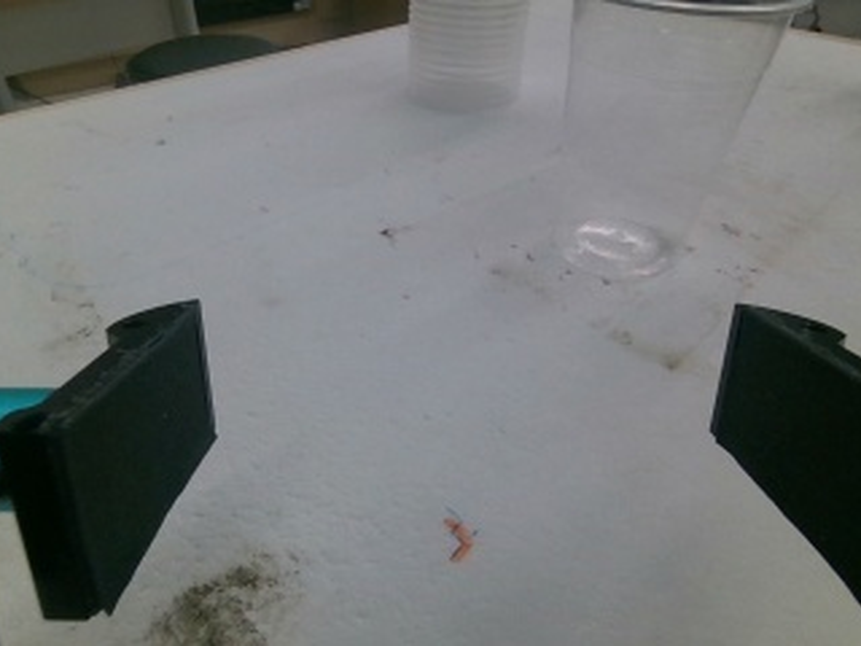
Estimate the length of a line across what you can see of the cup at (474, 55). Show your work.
Real size ≈ 6.4 cm
Endpoints: (410, 55), (520, 55)
Size in the image = 520 - 410 = 110 px
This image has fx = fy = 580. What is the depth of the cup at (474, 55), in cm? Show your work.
Depth = focal length · real size / size in the image = 580 · 6.4 / 110 = 33.7 cm
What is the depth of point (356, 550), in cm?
13.2
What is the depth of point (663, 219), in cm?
21.6
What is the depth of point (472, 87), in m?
0.34
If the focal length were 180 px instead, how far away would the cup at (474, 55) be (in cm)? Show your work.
Depth = focal length · real size / size in the image = 180 · 6.4 / 110 = 10.5 cm
